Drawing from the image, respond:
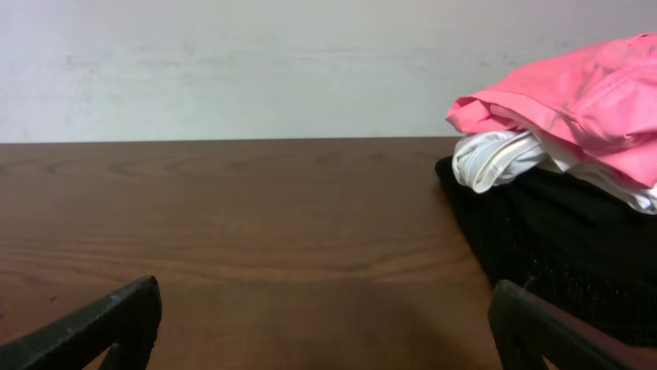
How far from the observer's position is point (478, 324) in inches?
11.06

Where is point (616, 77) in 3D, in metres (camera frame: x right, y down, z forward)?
(0.194, -0.070, 0.219)

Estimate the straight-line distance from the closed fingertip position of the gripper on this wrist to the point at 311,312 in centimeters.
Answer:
21.4

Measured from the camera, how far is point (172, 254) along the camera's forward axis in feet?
1.179

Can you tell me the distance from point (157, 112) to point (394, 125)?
0.432 meters

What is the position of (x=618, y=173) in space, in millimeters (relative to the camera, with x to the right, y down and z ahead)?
(206, -7, 231)

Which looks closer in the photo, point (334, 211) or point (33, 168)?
point (334, 211)

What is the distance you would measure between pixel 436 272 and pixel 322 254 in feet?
0.385

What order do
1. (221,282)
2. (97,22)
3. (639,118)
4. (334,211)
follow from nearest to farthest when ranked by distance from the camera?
1. (639,118)
2. (221,282)
3. (334,211)
4. (97,22)

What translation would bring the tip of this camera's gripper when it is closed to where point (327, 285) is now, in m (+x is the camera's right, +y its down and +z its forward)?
(0.003, 0.063, 0.225)

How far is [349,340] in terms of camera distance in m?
0.269

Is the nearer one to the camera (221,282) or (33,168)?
(221,282)

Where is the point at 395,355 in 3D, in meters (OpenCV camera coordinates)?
(0.055, 0.134, 0.258)

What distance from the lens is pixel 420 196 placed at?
0.450 metres

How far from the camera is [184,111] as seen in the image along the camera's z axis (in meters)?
0.600

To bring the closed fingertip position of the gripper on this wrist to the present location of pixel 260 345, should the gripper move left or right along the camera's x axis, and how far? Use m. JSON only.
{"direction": "left", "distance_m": 0.052}

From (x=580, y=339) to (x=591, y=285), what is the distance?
0.244m

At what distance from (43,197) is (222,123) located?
284 millimetres

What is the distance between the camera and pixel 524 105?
29.9cm

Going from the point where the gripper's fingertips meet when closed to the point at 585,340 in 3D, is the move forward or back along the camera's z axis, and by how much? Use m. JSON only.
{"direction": "back", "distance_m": 0.032}

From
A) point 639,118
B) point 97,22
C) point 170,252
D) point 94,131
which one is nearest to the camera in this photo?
point 639,118

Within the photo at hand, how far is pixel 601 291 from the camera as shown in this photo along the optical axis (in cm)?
24.6

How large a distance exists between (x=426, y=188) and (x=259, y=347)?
1.008 feet

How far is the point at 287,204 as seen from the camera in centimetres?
43.9

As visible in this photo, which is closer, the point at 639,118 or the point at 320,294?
the point at 639,118

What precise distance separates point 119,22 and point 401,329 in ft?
1.970

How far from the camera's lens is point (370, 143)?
60.2 cm
